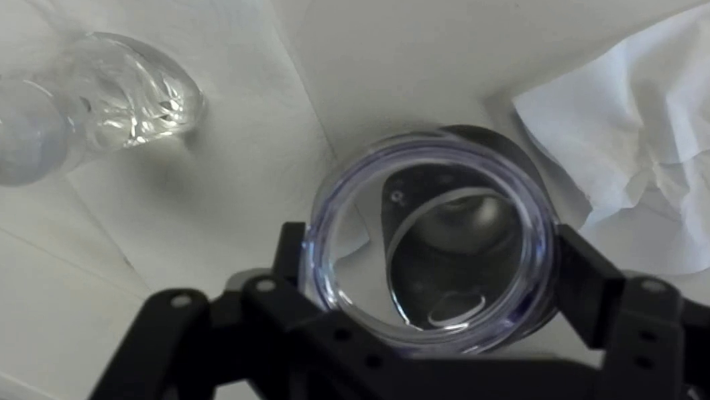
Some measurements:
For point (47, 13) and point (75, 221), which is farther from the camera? point (75, 221)
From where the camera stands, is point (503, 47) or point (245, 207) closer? point (503, 47)
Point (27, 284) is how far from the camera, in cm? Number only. 36.2
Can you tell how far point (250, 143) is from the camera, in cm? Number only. 31.6
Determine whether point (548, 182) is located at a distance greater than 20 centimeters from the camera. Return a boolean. true
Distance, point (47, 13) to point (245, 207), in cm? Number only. 17.0
